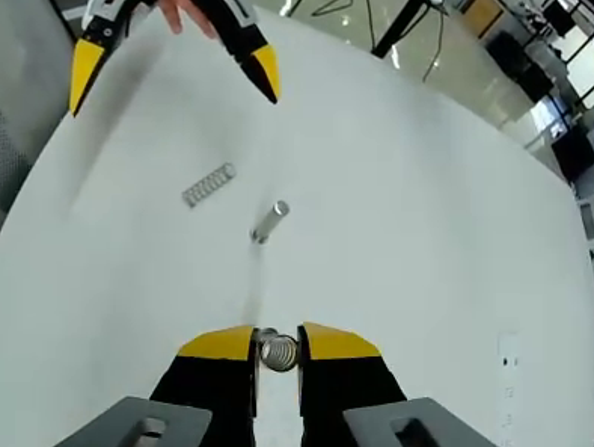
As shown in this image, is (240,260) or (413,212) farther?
(413,212)

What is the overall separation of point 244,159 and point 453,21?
15.385 ft

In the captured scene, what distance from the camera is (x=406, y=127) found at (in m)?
0.442

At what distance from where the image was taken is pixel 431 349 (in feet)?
0.995

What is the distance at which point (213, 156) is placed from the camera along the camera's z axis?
0.293 m

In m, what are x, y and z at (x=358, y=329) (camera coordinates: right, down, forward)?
(0.057, 0.098, 0.280)

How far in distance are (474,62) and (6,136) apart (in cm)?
421.7

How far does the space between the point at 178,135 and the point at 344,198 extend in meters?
0.182

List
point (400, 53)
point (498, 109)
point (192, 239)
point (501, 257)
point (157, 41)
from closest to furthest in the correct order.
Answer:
1. point (192, 239)
2. point (157, 41)
3. point (501, 257)
4. point (400, 53)
5. point (498, 109)

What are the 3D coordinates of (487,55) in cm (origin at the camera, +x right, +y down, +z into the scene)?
(286.7, -232.1, 357.9)

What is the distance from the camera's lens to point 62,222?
20.9cm

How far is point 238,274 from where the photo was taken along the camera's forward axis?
257mm

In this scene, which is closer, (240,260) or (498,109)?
(240,260)

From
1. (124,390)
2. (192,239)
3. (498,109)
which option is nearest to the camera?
(124,390)

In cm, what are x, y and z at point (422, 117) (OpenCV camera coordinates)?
(21.1, -16.9, 47.7)

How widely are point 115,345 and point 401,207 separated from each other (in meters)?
0.325

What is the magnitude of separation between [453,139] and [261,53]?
1.299 feet

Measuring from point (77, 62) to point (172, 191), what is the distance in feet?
0.452

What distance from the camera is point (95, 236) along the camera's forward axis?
218 mm

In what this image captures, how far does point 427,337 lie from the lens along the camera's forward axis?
1.006 ft

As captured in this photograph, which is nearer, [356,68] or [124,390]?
[124,390]

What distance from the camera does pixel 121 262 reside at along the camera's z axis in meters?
0.220

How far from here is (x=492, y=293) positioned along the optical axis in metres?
0.378
